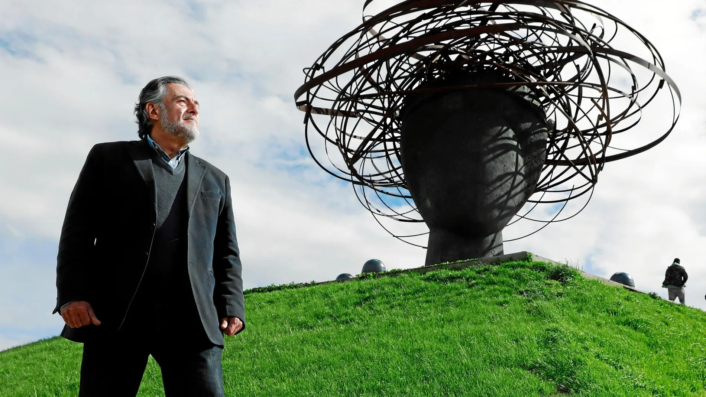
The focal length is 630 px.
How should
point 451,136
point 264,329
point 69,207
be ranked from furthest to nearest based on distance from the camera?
point 451,136 → point 264,329 → point 69,207

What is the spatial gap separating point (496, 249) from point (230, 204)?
8114 mm

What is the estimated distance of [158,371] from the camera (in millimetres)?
7133

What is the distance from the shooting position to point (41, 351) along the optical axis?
31.5ft

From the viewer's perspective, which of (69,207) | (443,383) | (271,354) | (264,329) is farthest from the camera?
(264,329)

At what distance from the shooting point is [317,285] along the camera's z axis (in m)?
10.9

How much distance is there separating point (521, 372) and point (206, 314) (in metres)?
3.71

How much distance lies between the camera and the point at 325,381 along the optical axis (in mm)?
5750

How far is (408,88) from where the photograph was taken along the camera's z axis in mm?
11117

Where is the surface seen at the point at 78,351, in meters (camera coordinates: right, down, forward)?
(-3.92, 2.19, 9.02)

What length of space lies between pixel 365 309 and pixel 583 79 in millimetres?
5697

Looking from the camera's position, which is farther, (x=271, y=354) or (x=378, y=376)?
(x=271, y=354)

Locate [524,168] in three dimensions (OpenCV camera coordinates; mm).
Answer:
(2829, -495, 10406)

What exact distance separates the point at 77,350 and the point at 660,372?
761cm

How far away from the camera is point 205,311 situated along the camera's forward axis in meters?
2.73

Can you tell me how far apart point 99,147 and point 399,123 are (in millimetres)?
9165

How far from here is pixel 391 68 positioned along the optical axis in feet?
34.7

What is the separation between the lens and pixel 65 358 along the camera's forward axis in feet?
28.4

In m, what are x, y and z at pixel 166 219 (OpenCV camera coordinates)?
(-0.83, 0.09, 2.81)

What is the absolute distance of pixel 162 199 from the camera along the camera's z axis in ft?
9.32

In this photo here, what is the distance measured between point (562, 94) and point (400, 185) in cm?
361

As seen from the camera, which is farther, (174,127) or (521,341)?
(521,341)

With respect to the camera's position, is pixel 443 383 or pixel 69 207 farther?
pixel 443 383
